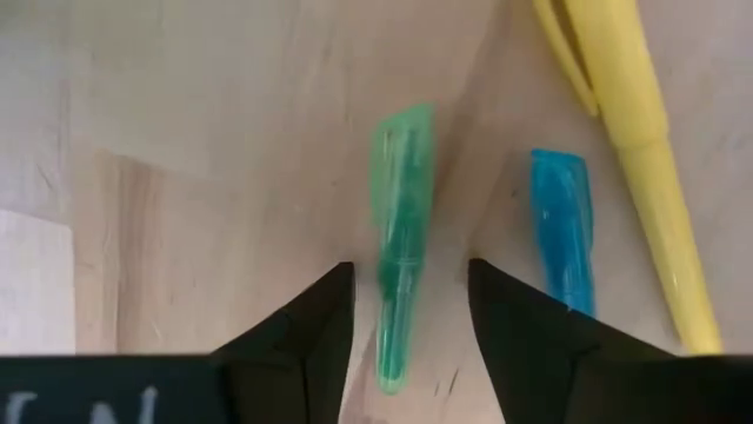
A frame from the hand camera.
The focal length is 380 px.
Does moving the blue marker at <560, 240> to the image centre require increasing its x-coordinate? no
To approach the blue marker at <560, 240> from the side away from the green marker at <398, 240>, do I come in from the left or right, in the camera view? right
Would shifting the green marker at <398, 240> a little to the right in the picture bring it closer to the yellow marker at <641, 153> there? yes
